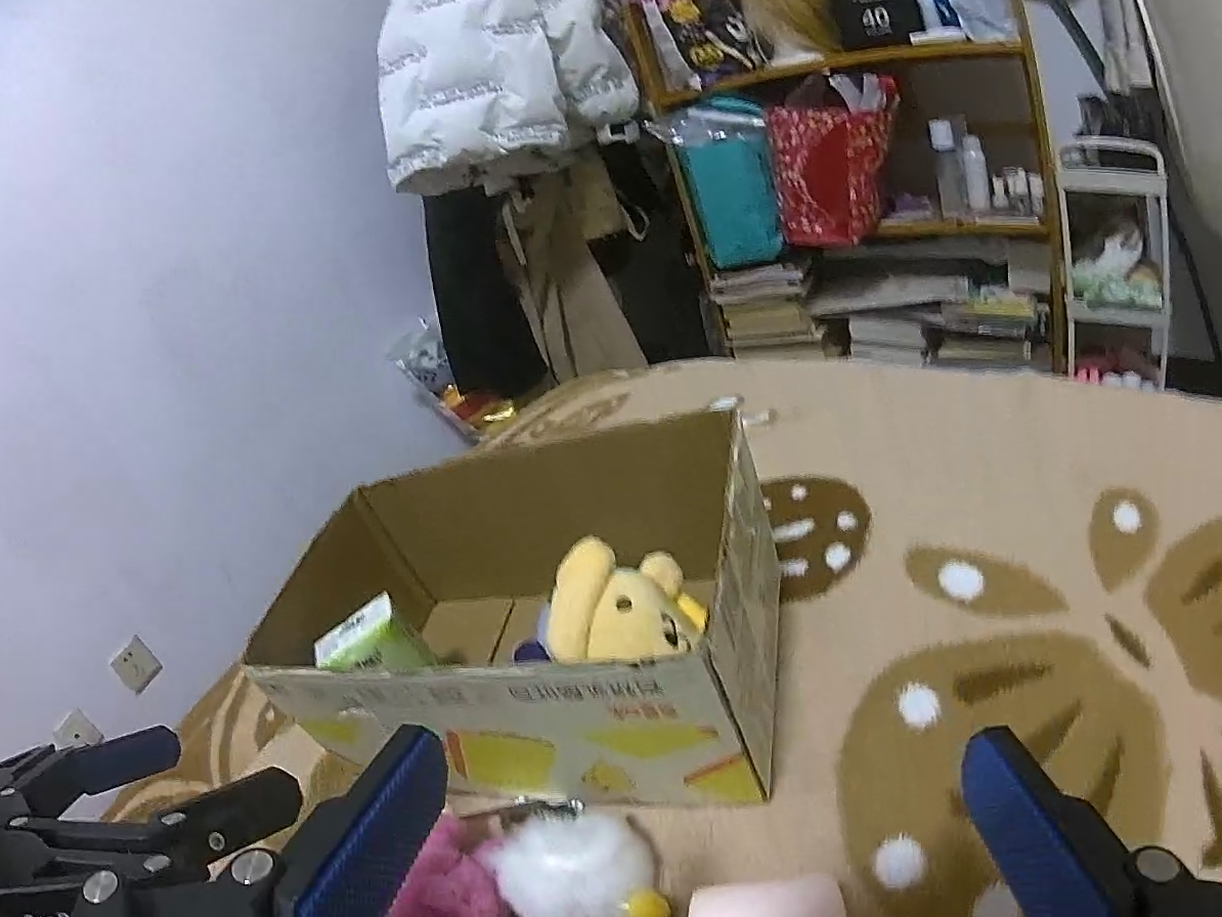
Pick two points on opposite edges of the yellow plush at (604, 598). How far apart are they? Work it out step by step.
Real size ≈ 5.5 cm
Edges: (551, 599), (679, 597)
Apparent size = sqrt((679 - 551)^2 + (599 - 597)^2) = 128 px
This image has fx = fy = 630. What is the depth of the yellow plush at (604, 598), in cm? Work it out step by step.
Depth = focal length * real size / apparent size = 630 * 5.5 / 128 = 27.1 cm
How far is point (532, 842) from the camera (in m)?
0.226
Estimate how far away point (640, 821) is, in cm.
26.6
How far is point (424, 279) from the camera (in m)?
1.233
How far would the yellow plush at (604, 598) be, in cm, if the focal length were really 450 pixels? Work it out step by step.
Depth = focal length * real size / apparent size = 450 * 5.5 / 128 = 19.3 cm
